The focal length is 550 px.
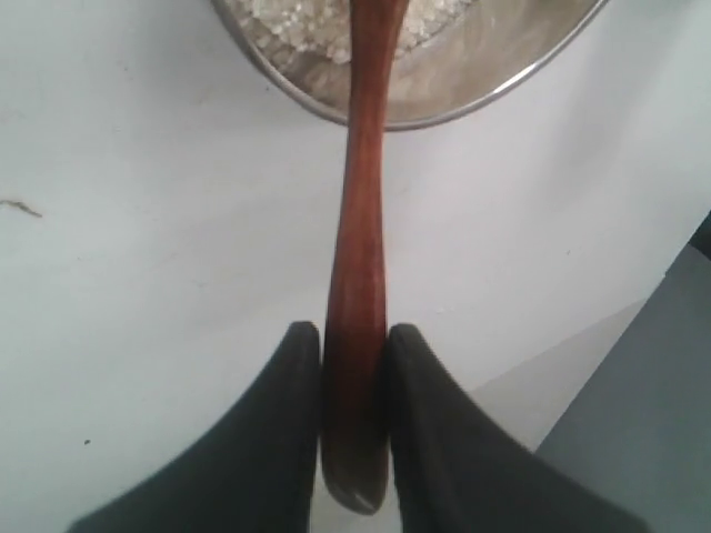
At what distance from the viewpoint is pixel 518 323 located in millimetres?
477

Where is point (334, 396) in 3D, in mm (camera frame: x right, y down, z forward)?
(-4, 31, 112)

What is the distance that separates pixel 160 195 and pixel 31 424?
12.7cm

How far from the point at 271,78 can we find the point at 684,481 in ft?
3.717

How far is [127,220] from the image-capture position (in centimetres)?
20.5

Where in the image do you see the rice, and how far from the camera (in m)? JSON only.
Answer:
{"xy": [289, 29], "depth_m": 0.141}

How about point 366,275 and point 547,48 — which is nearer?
point 366,275

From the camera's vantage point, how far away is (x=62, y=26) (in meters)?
0.155

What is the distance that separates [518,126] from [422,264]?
9.7 cm

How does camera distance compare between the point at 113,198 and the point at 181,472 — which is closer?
the point at 181,472

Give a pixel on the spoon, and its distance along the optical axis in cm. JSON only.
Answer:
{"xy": [362, 200], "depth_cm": 11.2}

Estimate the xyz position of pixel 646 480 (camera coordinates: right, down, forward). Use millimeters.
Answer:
(537, 433, 1017)

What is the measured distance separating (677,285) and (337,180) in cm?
99.2

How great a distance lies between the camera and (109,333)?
0.235 metres

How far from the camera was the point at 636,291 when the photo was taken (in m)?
0.604

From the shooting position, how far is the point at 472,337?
44.3cm

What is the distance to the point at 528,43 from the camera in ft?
0.541

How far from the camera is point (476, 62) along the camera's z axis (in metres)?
0.166

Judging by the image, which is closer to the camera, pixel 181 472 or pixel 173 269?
pixel 181 472
